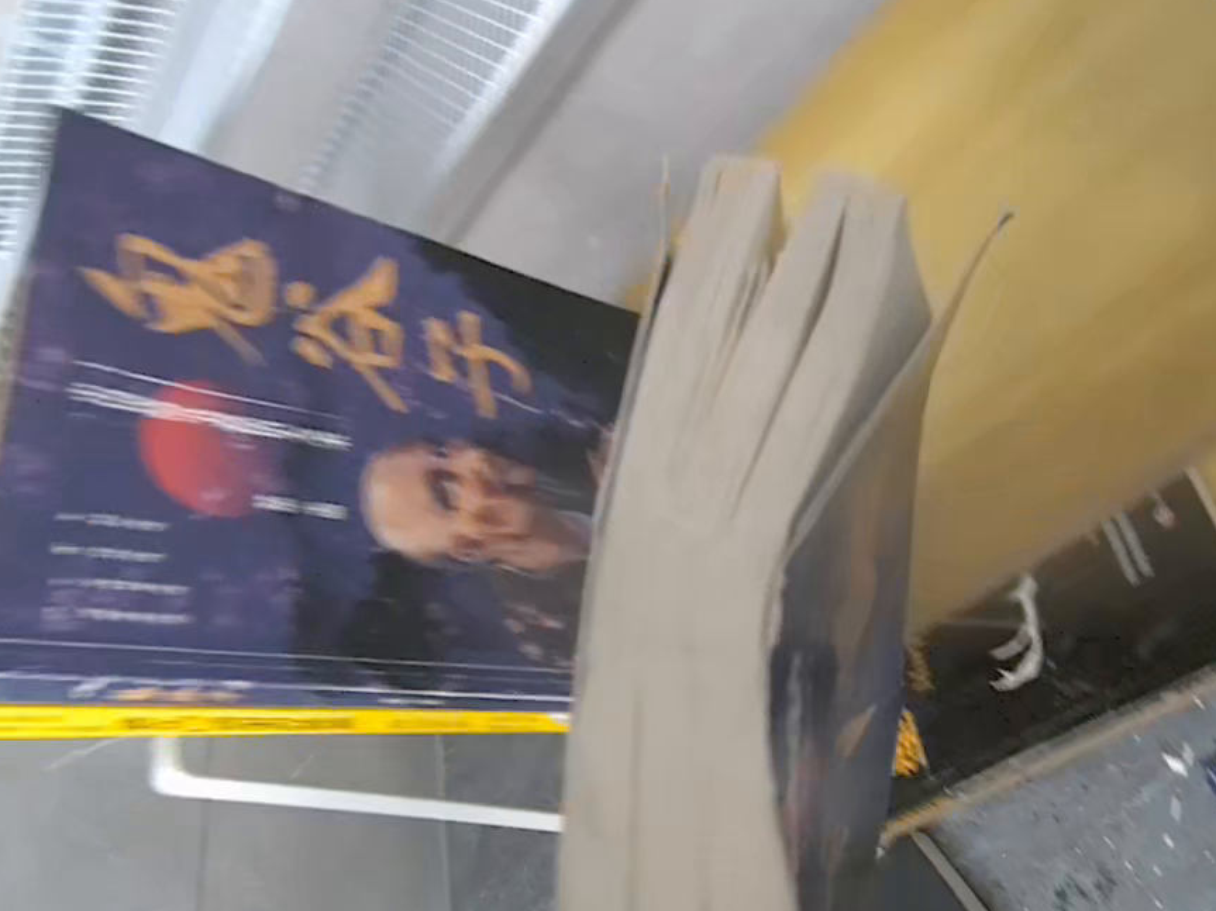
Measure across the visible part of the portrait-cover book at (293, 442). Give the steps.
True span ≈ 15.6 cm
Edge pixels: (245, 729), (334, 206)
Apparent span = √((334 - 245)² + (729 - 206)²) = 531 px
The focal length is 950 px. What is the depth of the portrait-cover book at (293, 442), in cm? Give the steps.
Distance = focal length × true span / apparent span = 950 × 15.6 / 531 = 27.9 cm
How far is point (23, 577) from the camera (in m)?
0.233
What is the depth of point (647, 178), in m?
0.548
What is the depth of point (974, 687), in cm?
42.5
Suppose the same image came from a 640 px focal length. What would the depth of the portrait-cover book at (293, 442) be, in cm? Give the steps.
Distance = focal length × true span / apparent span = 640 × 15.6 / 531 = 18.8 cm
